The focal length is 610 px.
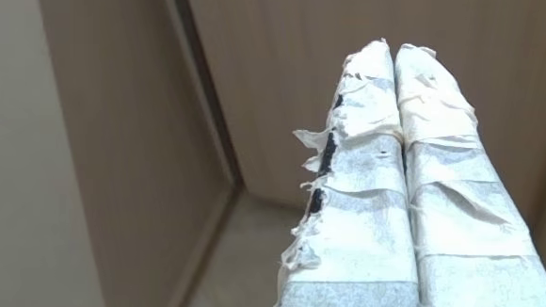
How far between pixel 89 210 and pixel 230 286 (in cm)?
33.8

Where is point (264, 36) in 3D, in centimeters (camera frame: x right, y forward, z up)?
(-0.8, 67.5, 13.1)

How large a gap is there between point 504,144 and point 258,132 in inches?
12.74

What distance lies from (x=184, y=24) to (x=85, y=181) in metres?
0.224

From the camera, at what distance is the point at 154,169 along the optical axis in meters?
0.768

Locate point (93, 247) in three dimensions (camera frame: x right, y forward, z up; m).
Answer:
(-0.185, 0.675, -0.096)

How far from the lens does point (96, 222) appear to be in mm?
669

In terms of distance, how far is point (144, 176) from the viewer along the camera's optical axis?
747 mm

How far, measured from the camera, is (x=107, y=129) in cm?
65.2

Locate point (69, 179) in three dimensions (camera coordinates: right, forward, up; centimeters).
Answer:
(-19.2, 61.0, -2.3)

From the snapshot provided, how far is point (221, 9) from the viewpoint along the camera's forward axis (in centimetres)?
66.2

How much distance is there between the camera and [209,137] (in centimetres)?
90.9

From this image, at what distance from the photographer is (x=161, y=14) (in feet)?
2.320

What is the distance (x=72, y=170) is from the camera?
0.609 meters

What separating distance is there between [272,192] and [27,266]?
0.442 metres

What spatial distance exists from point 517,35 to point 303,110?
28.9cm

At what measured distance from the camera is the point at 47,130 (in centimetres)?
56.4

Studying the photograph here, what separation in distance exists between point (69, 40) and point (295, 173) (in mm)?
424
